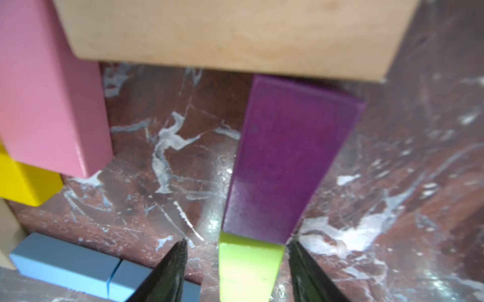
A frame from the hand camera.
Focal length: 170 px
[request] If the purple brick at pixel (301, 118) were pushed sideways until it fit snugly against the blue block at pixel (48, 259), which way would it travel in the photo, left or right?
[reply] left
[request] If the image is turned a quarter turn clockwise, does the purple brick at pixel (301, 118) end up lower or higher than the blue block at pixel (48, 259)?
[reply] lower
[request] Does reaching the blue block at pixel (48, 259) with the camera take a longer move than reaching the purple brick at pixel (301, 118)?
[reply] yes
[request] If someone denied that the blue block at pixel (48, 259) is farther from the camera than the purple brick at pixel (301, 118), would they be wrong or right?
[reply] wrong
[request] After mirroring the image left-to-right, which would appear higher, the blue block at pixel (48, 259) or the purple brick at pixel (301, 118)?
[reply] the purple brick
